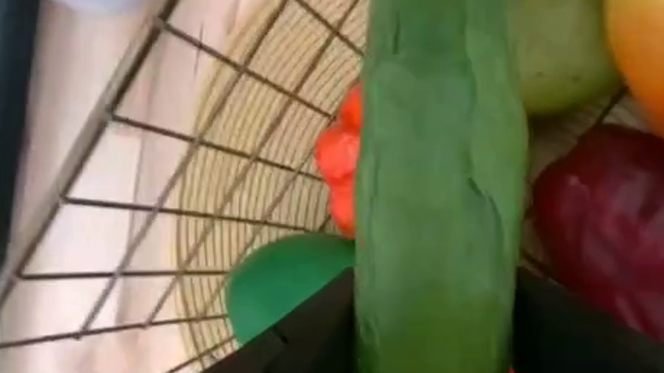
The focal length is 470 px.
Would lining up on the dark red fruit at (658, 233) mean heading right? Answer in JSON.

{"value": true}

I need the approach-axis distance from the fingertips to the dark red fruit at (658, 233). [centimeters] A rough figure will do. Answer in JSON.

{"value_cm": 3}

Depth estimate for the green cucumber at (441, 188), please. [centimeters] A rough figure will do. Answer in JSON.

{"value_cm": 8}

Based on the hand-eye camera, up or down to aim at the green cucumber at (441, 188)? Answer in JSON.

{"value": "up"}

